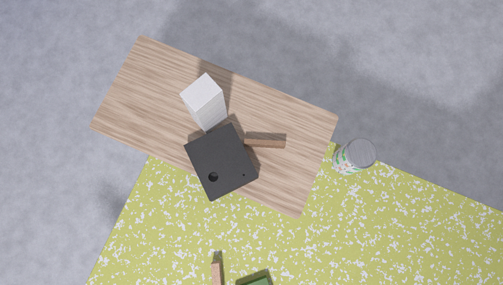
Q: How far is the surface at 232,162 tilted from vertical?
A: 90 degrees
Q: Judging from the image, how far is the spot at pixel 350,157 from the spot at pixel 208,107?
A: 305 millimetres
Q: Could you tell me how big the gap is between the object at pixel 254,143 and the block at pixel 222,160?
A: 4 millimetres
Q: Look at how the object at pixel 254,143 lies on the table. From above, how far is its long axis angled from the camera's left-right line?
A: 3 degrees
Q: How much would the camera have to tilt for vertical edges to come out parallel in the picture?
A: 78 degrees
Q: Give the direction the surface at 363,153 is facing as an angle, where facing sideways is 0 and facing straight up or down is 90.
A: 90 degrees
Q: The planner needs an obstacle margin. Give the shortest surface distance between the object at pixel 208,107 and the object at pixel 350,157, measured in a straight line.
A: 270 millimetres
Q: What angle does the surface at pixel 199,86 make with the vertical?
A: 90 degrees
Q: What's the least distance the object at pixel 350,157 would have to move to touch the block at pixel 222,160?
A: 179 millimetres
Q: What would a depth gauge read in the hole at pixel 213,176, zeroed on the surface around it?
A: 21 millimetres
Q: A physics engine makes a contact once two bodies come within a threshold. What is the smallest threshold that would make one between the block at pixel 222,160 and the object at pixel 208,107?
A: 11 millimetres
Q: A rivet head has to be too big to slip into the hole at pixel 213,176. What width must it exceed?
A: 22 millimetres
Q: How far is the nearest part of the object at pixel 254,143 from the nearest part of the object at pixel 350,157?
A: 116 millimetres
